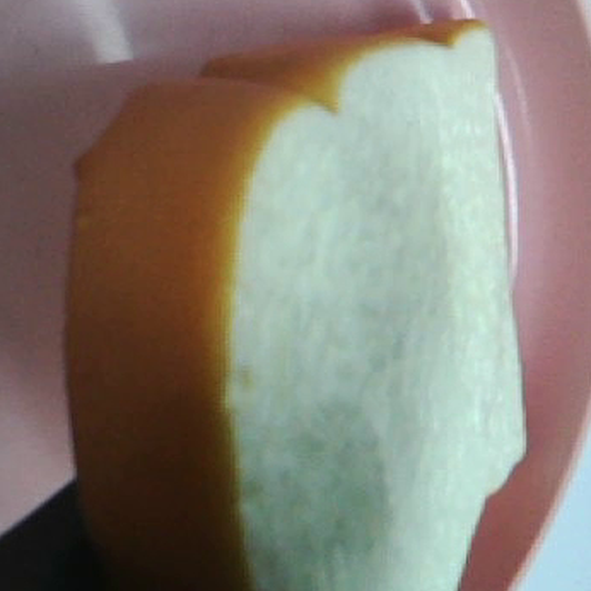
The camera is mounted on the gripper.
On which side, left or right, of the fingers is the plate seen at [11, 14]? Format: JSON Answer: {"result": "left"}
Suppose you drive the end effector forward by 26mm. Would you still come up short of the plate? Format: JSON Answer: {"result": true}
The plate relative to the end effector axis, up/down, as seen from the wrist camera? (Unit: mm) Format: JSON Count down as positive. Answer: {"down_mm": -62}
